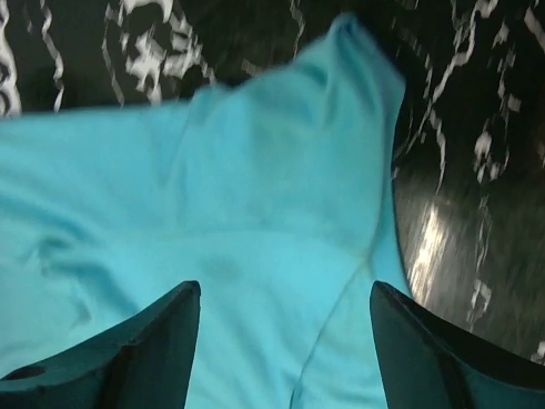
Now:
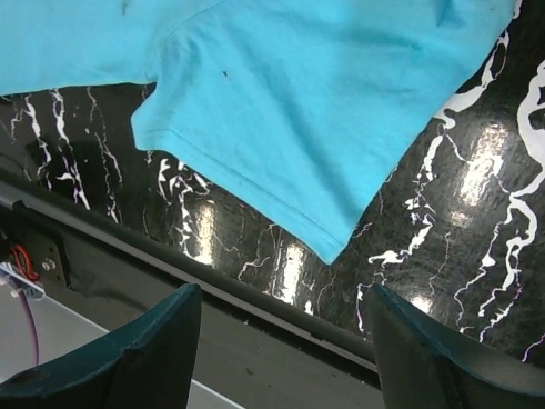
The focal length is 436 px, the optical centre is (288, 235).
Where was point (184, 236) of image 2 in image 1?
out of view
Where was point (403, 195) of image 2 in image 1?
out of view
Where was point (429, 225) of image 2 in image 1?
out of view
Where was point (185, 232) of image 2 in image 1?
out of view
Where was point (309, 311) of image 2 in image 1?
out of view
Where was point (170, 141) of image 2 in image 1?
out of view
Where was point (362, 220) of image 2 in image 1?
out of view
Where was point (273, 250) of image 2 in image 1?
out of view
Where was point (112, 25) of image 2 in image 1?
hidden
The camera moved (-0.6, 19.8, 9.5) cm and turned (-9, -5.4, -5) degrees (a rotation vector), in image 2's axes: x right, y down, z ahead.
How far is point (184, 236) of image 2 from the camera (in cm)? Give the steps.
Match in image 1: out of view, so can't triangulate
Depth ≈ 35.7 cm
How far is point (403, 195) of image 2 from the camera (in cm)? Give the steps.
Match in image 1: out of view, so can't triangulate
Depth ≈ 25.0 cm
